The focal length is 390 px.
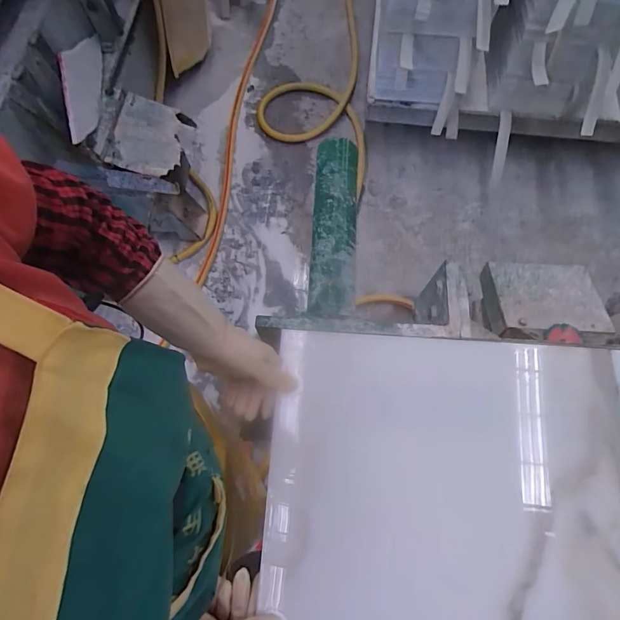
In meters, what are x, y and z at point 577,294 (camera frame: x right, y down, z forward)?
(0.687, -0.040, 0.997)

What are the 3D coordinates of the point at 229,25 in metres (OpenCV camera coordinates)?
(-0.376, -1.322, 1.800)

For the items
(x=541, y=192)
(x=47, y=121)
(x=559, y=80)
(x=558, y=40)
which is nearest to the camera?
(x=47, y=121)

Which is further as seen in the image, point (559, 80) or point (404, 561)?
point (559, 80)

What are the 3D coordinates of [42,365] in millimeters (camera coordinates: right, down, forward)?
(-154, 32, 223)

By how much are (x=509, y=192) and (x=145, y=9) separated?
1.447 meters

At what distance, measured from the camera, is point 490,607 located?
0.444 m

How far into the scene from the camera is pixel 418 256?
4.609 feet

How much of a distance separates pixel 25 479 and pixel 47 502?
0.057 ft

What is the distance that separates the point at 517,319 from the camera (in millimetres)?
934

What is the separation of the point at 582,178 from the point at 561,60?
553 millimetres

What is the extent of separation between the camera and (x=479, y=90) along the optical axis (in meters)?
1.316

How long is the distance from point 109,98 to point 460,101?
1095 mm

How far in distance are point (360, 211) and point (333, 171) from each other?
2.470 feet

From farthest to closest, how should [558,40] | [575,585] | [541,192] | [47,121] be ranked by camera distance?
1. [541,192]
2. [558,40]
3. [47,121]
4. [575,585]

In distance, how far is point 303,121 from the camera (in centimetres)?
160.6

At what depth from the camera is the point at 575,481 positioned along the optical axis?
0.482m

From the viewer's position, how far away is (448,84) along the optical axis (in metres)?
1.232

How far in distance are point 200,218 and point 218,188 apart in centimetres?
24.3

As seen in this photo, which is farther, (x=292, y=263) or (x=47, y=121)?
(x=292, y=263)

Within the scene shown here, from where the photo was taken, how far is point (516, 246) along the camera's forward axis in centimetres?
145.7

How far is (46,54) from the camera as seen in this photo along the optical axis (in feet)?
3.134

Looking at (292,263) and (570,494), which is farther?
(292,263)
